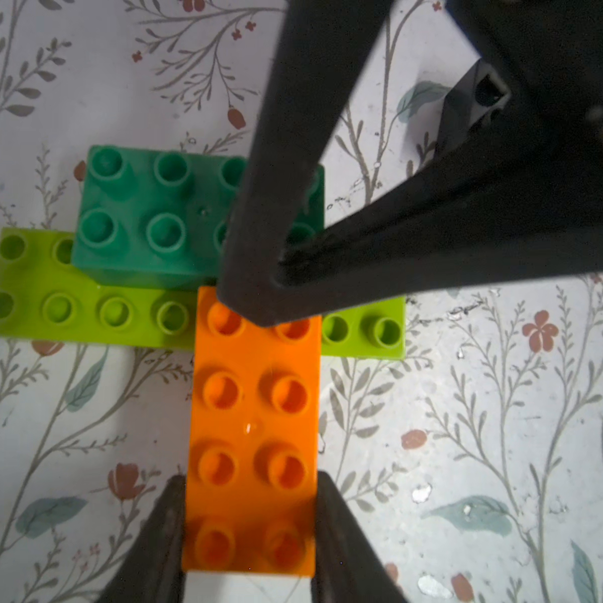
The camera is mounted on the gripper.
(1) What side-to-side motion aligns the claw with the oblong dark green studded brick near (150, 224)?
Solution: 27 millimetres to the left.
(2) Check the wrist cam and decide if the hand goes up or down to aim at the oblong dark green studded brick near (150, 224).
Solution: Up.
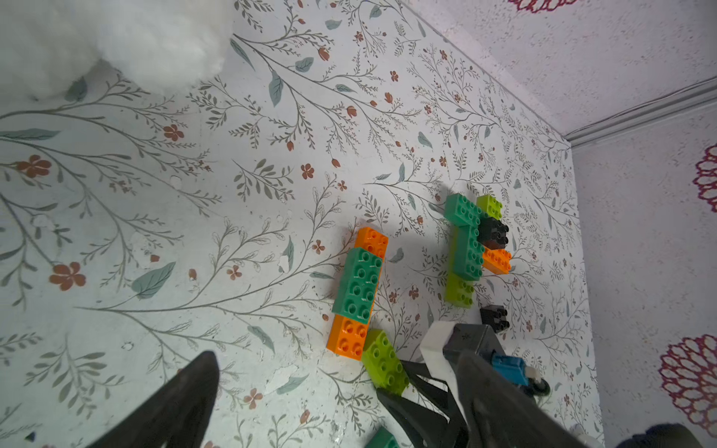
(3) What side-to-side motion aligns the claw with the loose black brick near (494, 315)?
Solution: 228 millimetres to the right.
